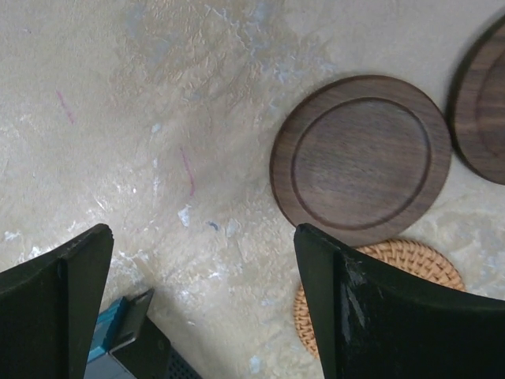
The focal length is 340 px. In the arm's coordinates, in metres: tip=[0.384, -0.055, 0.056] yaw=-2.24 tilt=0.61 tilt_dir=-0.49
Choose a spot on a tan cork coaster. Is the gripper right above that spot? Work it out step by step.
Tan cork coaster: pixel (415, 260)
Going straight down, the gripper lands at: (214, 198)
Error right in the image ≈ 0.114 m
Error up in the image ≈ -0.033 m
Image right, in the arm's axes = (cos(yaw), sin(yaw)) = (cos(-2.24), sin(-2.24)) = (-0.620, -0.784)
Image up, in the arm's axes = (-sin(yaw), cos(yaw)) = (0.784, -0.620)
Move = error right * image right + error up * image up = 0.114 * (-0.620, -0.784) + (-0.033) * (0.784, -0.620) = (-0.097, -0.069) m
Target = tip + move = (0.384, -0.055) + (-0.097, -0.069) = (0.287, -0.124) m
Length of the move = sqrt((-0.097)^2 + (-0.069)^2) = 0.119 m
Lined up (within 0.02 m)? 0.119 >= 0.02, so no
